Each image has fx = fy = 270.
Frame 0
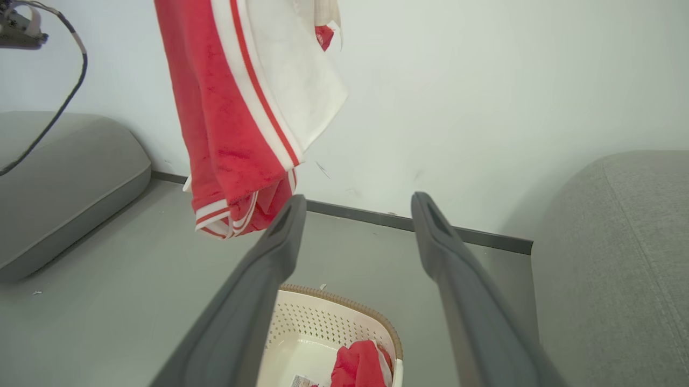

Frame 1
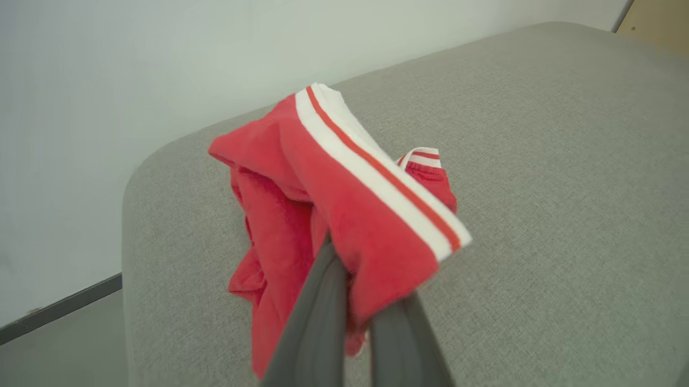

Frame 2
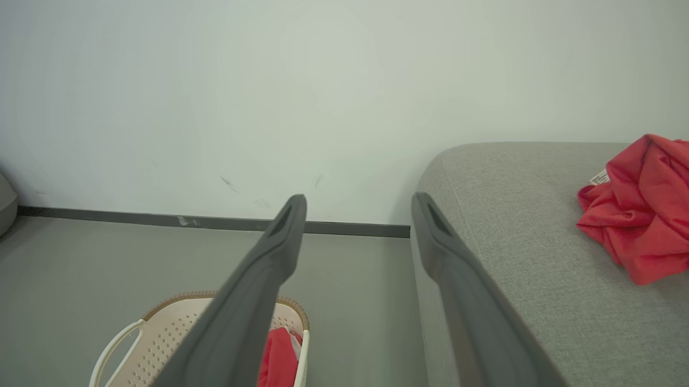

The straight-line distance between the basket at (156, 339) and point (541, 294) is 57.3 centimetres.
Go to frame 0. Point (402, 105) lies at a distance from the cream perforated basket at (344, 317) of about 41.2 centimetres.
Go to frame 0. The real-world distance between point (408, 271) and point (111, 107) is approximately 106.9 centimetres.
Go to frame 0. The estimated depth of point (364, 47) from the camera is 48.4 centimetres.
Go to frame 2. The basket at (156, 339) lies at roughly 44.6 centimetres from the camera.
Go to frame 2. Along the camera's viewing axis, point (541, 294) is 23.8 centimetres out.
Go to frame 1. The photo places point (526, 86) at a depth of 27.7 centimetres.
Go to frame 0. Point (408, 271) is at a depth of 64.6 centimetres.
